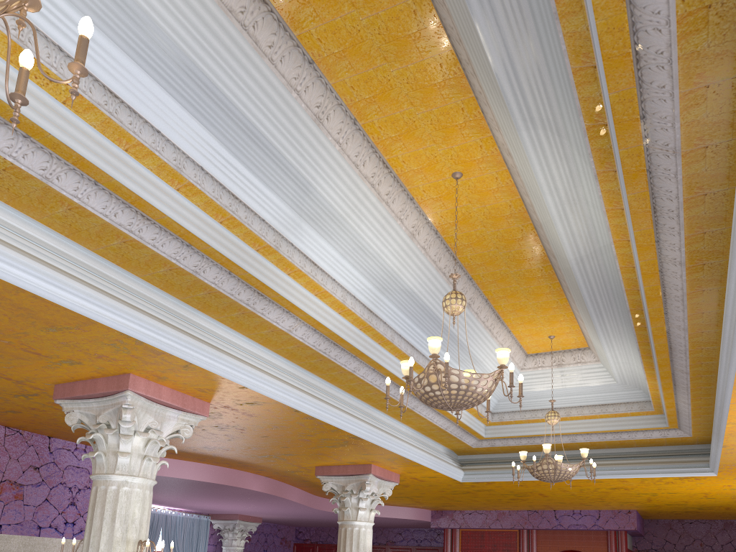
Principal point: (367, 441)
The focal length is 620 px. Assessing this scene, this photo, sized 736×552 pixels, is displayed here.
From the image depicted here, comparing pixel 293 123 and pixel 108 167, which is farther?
pixel 293 123

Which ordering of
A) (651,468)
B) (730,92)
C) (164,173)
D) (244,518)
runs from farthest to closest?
(244,518), (651,468), (164,173), (730,92)

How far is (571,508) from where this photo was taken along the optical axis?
47.0 feet

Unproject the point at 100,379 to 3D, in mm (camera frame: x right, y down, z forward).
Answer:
(-2487, -573, 5718)

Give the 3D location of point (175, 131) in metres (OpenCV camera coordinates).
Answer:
(-1.25, -2.00, 3.97)

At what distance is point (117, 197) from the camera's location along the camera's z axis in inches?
157

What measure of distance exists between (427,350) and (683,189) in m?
4.33

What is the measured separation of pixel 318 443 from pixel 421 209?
354 cm

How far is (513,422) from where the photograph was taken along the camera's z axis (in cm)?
1011

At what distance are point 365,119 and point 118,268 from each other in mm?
2205

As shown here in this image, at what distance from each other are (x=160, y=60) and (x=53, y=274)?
146 centimetres

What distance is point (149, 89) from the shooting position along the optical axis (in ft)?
12.2

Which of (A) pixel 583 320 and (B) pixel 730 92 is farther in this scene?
(A) pixel 583 320

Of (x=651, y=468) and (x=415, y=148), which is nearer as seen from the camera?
(x=415, y=148)

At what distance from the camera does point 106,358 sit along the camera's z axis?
5157mm

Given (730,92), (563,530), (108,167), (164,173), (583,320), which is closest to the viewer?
(730,92)

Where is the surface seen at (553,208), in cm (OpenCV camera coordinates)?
(146, -183, 483)

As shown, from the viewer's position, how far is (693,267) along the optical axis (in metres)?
4.33

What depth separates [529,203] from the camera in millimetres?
5333

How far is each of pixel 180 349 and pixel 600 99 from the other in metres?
3.43

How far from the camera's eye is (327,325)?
598 centimetres

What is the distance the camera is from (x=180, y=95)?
382 centimetres

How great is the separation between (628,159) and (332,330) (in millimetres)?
3234
